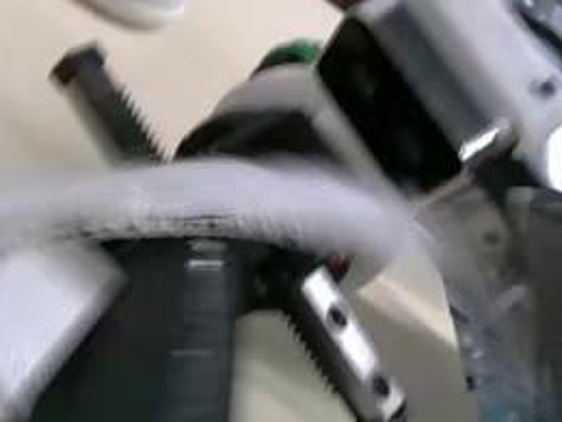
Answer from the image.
Quick one: depth of the spot at (502, 94), in centimetres? 19.4
How far is the spot at (400, 120) away from the spot at (305, 275), in centimetres? 4.1
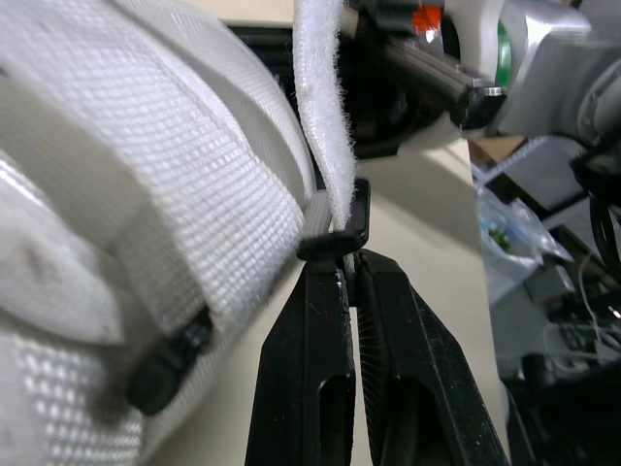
Quick one: depth of the spot at (296, 316), in centimetres? 6.7
How far is the spot at (336, 132) away from the spot at (296, 316), in centimetres? 4.7
